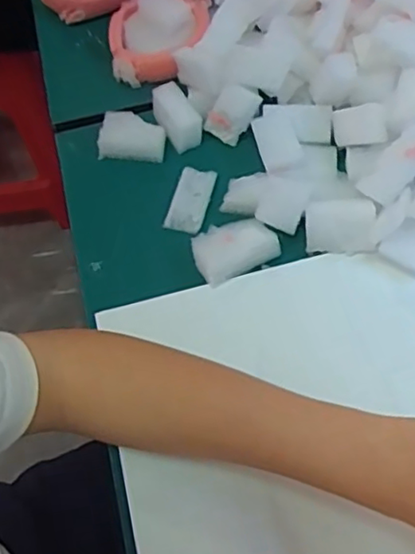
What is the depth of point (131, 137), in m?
0.513
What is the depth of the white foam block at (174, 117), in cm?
52.3
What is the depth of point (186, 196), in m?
0.486
